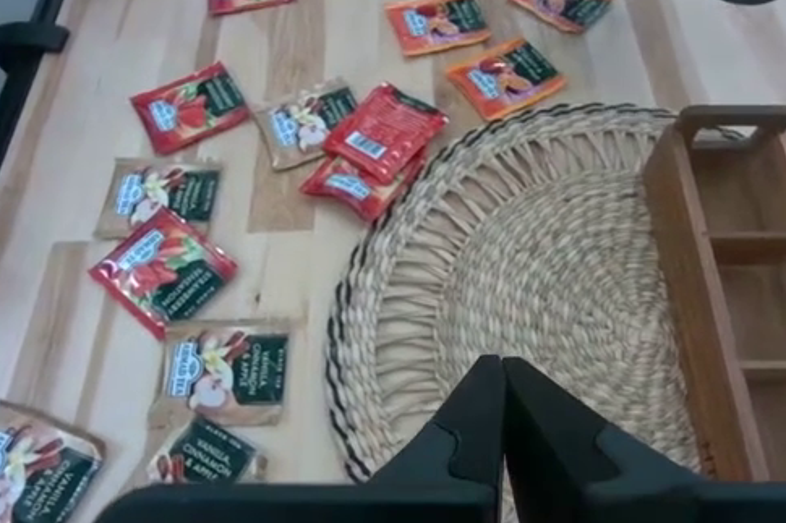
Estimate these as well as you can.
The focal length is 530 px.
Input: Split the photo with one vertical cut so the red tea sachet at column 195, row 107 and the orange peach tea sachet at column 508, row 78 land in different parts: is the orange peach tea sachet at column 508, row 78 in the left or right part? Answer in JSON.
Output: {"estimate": "right"}
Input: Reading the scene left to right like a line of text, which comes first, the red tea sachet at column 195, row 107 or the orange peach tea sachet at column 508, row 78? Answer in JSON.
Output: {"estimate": "the red tea sachet"}
